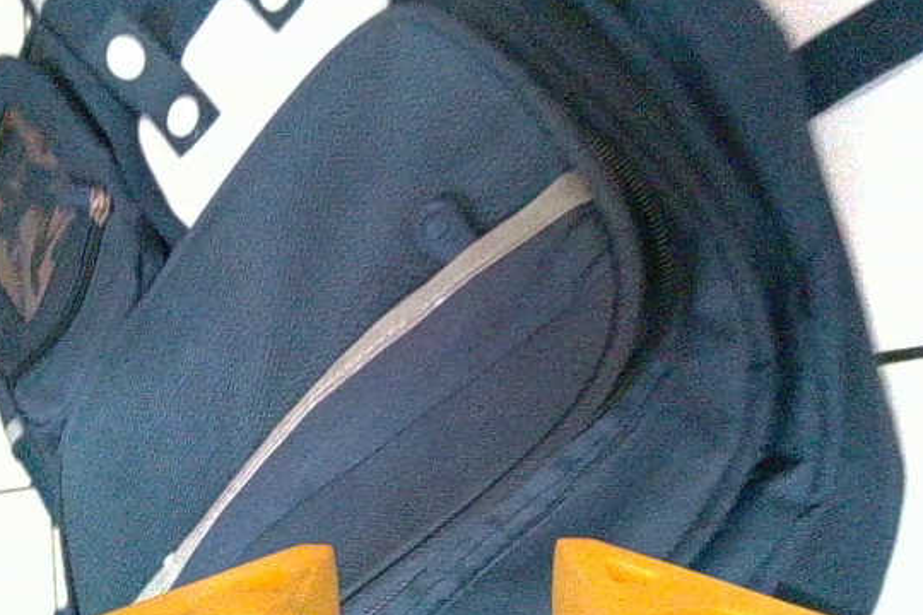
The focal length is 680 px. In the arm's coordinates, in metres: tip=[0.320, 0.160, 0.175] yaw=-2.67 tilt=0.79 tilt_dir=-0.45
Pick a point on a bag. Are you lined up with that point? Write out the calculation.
Bag: pixel (508, 294)
Spot straight below the gripper: (636, 500)
Gap right in the image ≈ -0.024 m
Gap up in the image ≈ 0.054 m
Image right, in the arm's axes = (cos(yaw), sin(yaw)) = (cos(-2.67), sin(-2.67)) = (-0.891, -0.454)
Image up, in the arm's axes = (-sin(yaw), cos(yaw)) = (0.454, -0.891)
Move = gap right × image right + gap up × image up = -0.024 × (-0.891, -0.454) + 0.054 × (0.454, -0.891) = (0.046, -0.037) m
New position = tip + move = (0.320, 0.160) + (0.046, -0.037) = (0.366, 0.123) m
Length of the move = √(0.046² + (-0.037)²) = 0.059 m
Lined up (within 0.02 m)? 0.059 ≥ 0.02, so no
